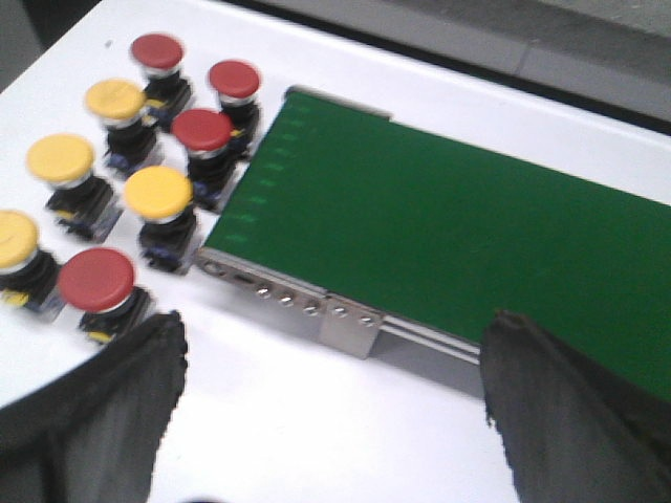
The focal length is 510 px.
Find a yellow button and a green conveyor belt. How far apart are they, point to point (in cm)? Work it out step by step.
Yellow button: pixel (157, 193), depth ~ 30.2 cm
Green conveyor belt: pixel (436, 231), depth ~ 31.6 cm
Difference across the image ~ 16.8 cm
Depth difference = 31.6 - 30.2 = 1.4 cm
Distance = sqrt(difference across the image**2 + depth difference**2) = sqrt(16.8**2 + 1.4**2) = 16.9 cm
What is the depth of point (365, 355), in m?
0.33
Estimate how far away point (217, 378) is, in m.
0.32
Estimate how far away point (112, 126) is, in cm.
34.5
